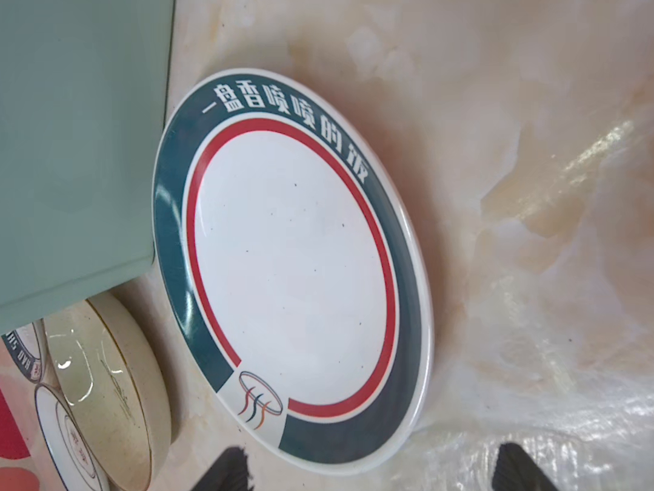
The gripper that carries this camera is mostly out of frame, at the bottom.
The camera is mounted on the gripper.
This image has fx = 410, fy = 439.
Query: Looking down the gripper's axis, how far ahead of the tips is the lettered plate at (288, 252)?
[1] 11 centimeters [2] 22 centimeters
Result: 1
Query: What's the left-right separation from the fingertips to the lettered plate at (288, 252)?
[1] right: 4 centimeters [2] left: 4 centimeters
Result: 2
